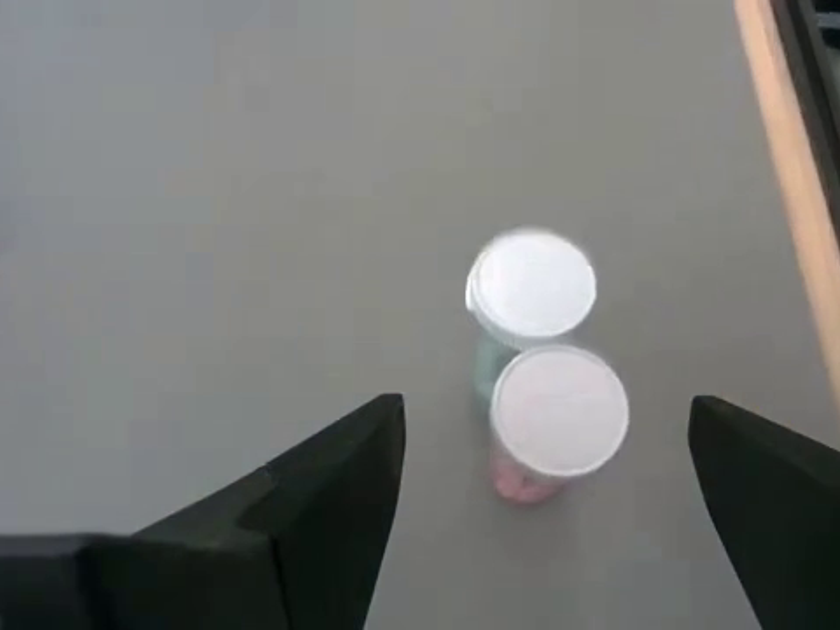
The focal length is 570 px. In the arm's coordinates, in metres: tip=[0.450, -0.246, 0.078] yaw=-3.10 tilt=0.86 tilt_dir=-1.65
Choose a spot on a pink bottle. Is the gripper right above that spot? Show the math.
Pink bottle: pixel (557, 422)
Spot straight below the gripper: (550, 419)
Error right in the picture ≈ 0.000 m
Error up in the picture ≈ -0.002 m
Picture right, in the arm's axes = (cos(yaw), sin(yaw)) = (cos(-3.10), sin(-3.10)) = (-0.999, -0.042)
Picture up, in the arm's axes = (-sin(yaw), cos(yaw)) = (0.042, -0.999)
Move = error right × picture right + error up × picture up = 0.000 × (-0.999, -0.042) + (-0.002) × (0.042, -0.999) = (0.000, 0.002) m
Target = tip + move = (0.450, -0.246) + (0.000, 0.002) = (0.450, -0.244) m
Distance to move = √(0.000² + 0.002²) = 0.002 m
Lined up (within 0.02 m)? 0.002 < 0.02, so yes
